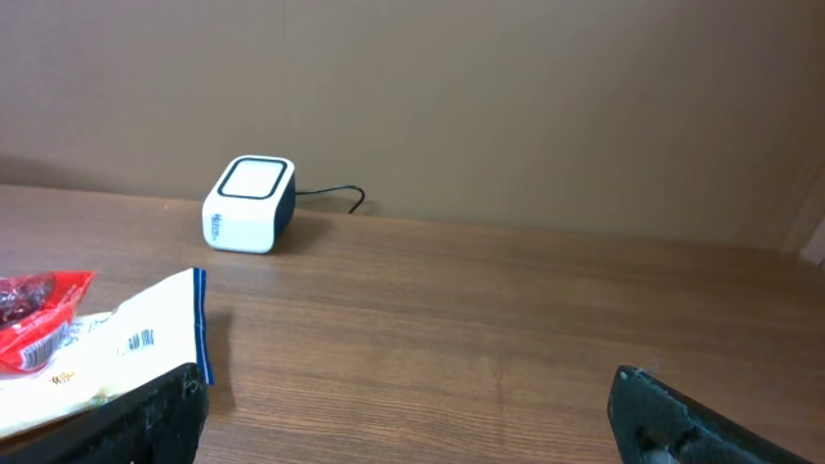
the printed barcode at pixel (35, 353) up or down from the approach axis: down
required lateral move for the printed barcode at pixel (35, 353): left
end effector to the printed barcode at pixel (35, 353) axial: 5.7 inches
